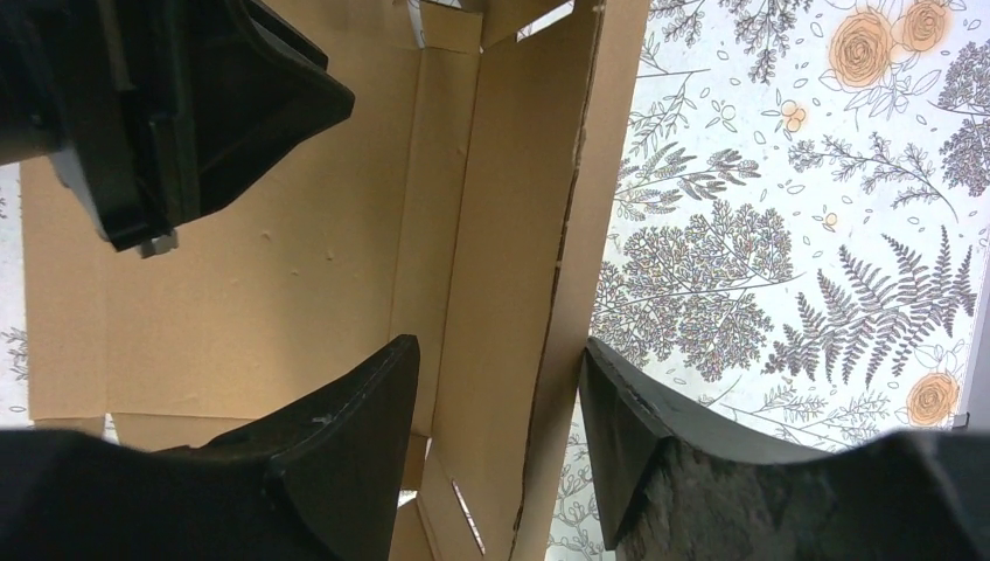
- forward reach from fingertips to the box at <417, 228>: 4.0 in
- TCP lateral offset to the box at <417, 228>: left: 1.6 in
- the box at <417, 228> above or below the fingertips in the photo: above
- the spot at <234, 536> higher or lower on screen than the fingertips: lower
